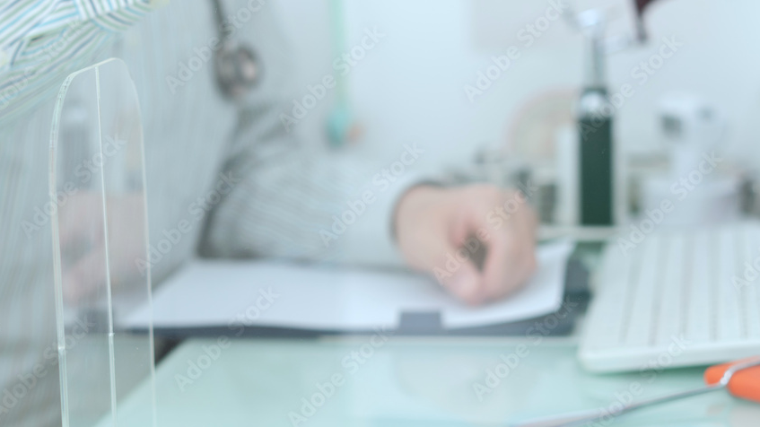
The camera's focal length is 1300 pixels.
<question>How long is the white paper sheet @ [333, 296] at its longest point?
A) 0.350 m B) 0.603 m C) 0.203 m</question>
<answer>A</answer>
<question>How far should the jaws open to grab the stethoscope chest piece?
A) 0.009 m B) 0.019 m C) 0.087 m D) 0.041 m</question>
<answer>D</answer>
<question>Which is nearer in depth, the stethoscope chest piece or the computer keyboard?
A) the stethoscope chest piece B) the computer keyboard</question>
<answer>B</answer>
